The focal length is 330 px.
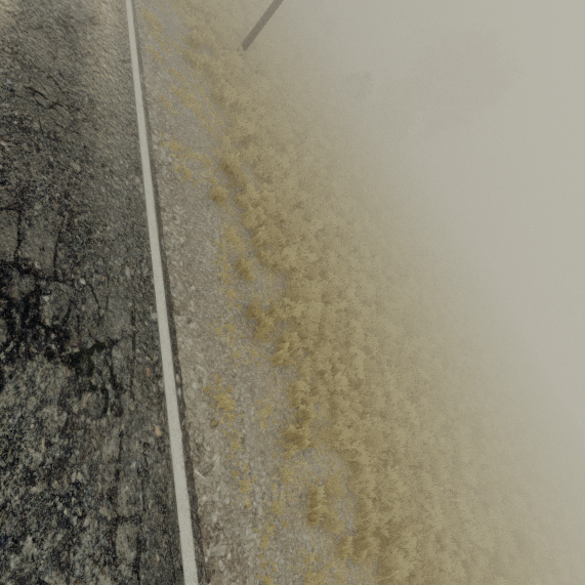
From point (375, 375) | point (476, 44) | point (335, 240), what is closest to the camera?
point (375, 375)

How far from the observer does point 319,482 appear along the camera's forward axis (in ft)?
19.3

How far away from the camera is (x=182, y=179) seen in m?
7.08

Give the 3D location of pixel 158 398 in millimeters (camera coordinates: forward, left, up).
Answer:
(4308, 1771, -1386)

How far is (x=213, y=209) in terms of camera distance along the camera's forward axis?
750cm

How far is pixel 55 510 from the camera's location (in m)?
3.04

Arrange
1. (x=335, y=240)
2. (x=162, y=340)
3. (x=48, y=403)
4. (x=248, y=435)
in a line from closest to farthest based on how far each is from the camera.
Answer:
(x=48, y=403)
(x=162, y=340)
(x=248, y=435)
(x=335, y=240)

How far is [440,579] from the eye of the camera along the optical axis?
21.0 feet

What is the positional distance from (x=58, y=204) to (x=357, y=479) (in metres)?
6.90

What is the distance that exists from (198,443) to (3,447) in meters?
2.17

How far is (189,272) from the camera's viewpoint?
5996mm

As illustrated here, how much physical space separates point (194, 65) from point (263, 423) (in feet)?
36.2

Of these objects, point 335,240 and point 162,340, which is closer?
point 162,340

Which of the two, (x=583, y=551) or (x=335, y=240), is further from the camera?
(x=583, y=551)

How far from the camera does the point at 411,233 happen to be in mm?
21506

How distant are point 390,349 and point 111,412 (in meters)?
8.06

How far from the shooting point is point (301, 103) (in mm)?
17465

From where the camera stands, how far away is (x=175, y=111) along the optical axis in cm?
835

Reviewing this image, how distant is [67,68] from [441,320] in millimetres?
16574

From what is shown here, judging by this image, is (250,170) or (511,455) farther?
(511,455)
